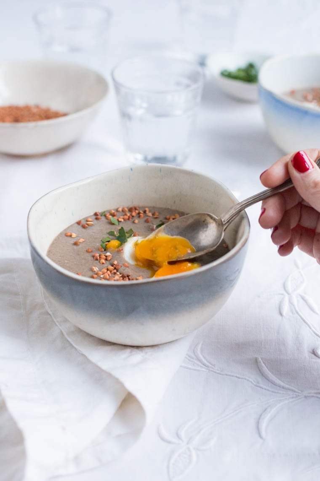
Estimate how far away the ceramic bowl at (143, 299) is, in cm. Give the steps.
Edges: (30, 254), (246, 254)
True size ≈ 13.6 cm
Size in pixels = 246 - 30 = 216 px
Focal length ≈ 890 px
Depth = focal length × true size / size in pixels = 890 × 13.6 / 216 = 56.0 cm
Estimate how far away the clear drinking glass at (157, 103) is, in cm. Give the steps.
Edges: (157, 55), (157, 163)
True size ≈ 9.6 cm
Size in pixels = 163 - 55 = 108 px
Depth = focal length × true size / size in pixels = 890 × 9.6 / 108 = 79.1 cm
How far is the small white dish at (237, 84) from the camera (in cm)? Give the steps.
Edges: (208, 57), (269, 57)
True size ≈ 6.3 cm
Size in pixels = 269 - 208 = 61 px
Depth = focal length × true size / size in pixels = 890 × 6.3 / 61 = 91.9 cm
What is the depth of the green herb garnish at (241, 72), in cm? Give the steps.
Edges: (220, 72), (258, 75)
True size ≈ 3.8 cm
Size in pixels = √((258 - 220)² + (75 - 72)²) = 38 px
Depth = focal length × true size / size in pixels = 890 × 3.8 / 38 = 89.0 cm
